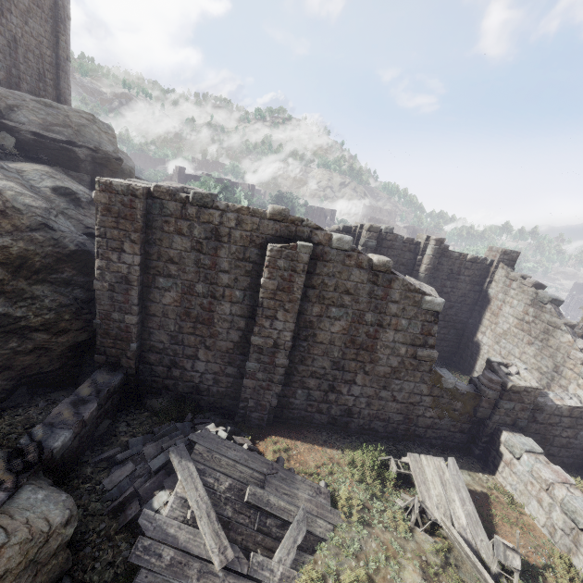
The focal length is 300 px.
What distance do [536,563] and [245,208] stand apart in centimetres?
1253

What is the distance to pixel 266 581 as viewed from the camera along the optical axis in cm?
601

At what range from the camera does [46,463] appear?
6675 mm

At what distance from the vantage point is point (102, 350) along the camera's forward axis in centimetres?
990

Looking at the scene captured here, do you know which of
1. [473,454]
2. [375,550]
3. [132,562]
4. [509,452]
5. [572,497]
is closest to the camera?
[132,562]

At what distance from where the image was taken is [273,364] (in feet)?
33.0

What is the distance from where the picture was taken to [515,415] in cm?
1103

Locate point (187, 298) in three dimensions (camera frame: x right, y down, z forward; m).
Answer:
(-3.41, 0.22, 9.71)

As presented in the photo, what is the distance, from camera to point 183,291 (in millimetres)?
9627

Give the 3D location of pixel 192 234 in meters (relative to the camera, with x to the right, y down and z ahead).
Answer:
(-3.05, -1.75, 9.08)

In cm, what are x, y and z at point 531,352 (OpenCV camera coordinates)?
(1264, 318, 1558)

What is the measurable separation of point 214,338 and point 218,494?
4641mm

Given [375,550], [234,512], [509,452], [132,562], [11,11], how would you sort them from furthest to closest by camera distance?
1. [11,11]
2. [509,452]
3. [375,550]
4. [234,512]
5. [132,562]

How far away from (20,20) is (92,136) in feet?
26.3

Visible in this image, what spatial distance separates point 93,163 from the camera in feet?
54.9

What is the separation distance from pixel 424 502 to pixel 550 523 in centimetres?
387

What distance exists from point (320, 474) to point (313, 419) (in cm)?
218

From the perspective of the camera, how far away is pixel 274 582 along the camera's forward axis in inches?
239

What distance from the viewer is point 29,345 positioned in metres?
9.28

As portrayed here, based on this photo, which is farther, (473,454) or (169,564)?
(473,454)

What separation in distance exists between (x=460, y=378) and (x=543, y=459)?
951cm

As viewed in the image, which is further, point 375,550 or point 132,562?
point 375,550

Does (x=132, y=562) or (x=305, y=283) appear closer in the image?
(x=132, y=562)
